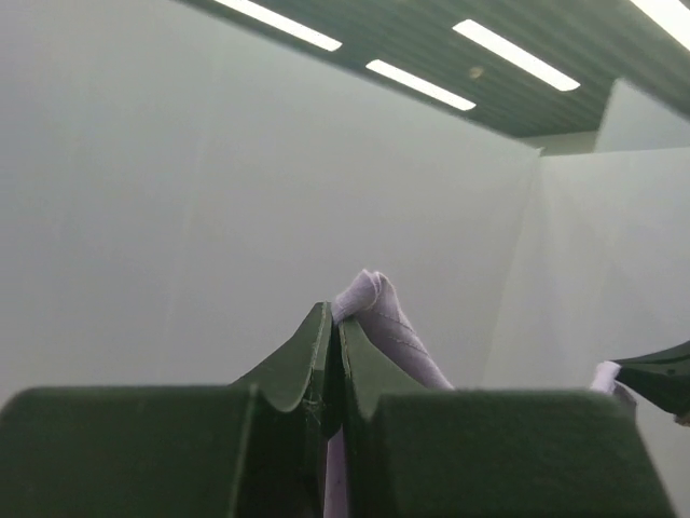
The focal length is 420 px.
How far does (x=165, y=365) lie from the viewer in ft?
2.41

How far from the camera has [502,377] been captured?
106.6cm

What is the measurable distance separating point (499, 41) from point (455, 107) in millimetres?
807

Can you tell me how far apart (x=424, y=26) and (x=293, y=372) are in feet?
9.31

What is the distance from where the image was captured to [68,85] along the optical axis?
580 mm

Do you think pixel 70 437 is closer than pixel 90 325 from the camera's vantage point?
Yes

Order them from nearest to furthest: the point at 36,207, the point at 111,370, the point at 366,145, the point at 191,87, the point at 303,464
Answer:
1. the point at 303,464
2. the point at 36,207
3. the point at 191,87
4. the point at 111,370
5. the point at 366,145

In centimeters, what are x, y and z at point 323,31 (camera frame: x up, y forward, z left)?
(147.8, 268.8, 8.0)

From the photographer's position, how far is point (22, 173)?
1.899ft

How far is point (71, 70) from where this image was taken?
578mm

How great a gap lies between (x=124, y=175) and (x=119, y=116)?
0.281ft

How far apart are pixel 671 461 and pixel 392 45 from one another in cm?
265.3

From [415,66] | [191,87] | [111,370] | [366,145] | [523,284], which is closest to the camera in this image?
[191,87]

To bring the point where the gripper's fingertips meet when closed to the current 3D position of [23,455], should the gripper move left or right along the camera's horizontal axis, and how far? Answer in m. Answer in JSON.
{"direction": "left", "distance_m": 0.022}

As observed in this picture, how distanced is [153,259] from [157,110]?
9.13 inches

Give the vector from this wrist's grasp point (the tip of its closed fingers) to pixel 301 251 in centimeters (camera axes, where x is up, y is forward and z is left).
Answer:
(3.9, 64.9, 6.5)

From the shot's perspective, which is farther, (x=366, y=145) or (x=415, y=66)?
(x=415, y=66)

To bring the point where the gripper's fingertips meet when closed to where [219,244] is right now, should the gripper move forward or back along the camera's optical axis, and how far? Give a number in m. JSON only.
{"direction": "forward", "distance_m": 0.577}

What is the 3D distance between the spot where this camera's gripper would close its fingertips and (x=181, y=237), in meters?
0.61

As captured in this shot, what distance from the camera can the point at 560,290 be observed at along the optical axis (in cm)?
97.0

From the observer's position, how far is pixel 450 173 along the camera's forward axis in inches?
35.88

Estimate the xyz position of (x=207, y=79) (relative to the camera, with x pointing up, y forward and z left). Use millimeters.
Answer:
(287, 657, 202)

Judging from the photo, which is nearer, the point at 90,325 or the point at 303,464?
the point at 303,464

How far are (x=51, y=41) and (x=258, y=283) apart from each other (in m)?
0.46

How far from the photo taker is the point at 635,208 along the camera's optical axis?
0.85m

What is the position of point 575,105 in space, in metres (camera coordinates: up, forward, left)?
(1.130, 3.000, -1.712)

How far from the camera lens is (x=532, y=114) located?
322.6cm
